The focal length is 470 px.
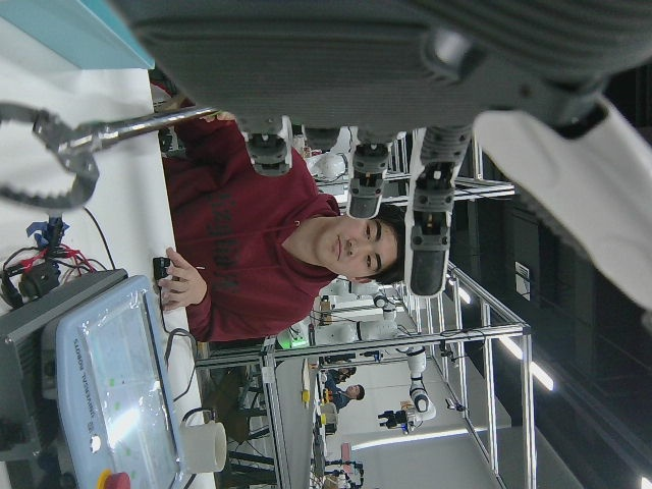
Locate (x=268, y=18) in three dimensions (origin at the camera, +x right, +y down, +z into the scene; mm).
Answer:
(-10, -37, 78)

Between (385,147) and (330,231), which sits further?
(330,231)

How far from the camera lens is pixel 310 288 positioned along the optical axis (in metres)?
1.196

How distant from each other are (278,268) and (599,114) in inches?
43.20

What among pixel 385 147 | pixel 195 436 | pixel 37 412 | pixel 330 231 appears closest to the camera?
pixel 385 147

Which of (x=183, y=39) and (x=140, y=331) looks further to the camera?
(x=140, y=331)

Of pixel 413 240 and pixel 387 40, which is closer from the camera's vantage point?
pixel 387 40

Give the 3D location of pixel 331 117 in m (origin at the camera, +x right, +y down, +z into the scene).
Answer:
(0.001, -0.029, 0.108)

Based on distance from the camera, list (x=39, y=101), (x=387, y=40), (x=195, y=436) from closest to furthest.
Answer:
(x=387, y=40)
(x=39, y=101)
(x=195, y=436)

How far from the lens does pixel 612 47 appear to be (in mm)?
71

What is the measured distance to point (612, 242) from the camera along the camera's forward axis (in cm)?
12.5

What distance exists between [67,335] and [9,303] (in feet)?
0.372

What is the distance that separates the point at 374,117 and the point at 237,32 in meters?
0.038

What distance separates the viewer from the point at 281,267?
1171 millimetres

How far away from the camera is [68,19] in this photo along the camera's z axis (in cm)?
59.3

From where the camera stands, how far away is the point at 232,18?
0.079m

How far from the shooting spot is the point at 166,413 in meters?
0.637

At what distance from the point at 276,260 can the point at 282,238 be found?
5.7cm

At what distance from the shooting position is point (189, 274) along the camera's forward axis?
973 millimetres

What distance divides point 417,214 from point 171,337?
0.684 metres

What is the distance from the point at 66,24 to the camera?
23.74 inches

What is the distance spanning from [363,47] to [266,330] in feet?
3.955

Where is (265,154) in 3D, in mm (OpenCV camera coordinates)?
(-27, -38, 202)
